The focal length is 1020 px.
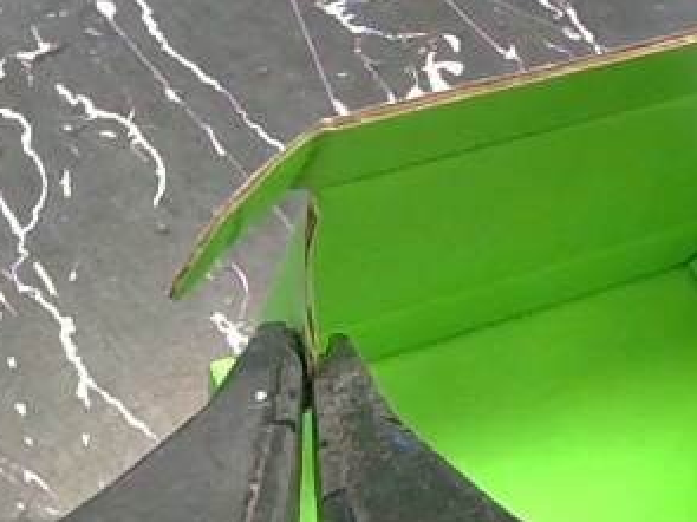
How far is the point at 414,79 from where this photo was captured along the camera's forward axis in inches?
10.49

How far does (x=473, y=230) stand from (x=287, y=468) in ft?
0.290

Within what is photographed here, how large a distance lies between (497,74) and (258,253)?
3.35 inches

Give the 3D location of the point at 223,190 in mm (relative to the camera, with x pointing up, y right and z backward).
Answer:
(17, -30, -242)

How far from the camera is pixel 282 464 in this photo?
0.320 ft

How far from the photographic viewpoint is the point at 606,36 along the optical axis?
0.285 metres

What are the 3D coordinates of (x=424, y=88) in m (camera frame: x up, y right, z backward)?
(0.045, 0.020, -0.266)

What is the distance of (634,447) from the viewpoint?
23.1 cm

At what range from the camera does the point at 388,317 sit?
20.6cm

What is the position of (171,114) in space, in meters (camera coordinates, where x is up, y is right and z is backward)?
(0.036, -0.043, -0.248)

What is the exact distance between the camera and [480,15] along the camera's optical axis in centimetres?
28.0

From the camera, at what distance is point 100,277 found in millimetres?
227

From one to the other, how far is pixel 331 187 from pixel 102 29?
13.5cm

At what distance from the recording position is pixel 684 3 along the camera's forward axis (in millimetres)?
296

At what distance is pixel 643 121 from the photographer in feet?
0.520
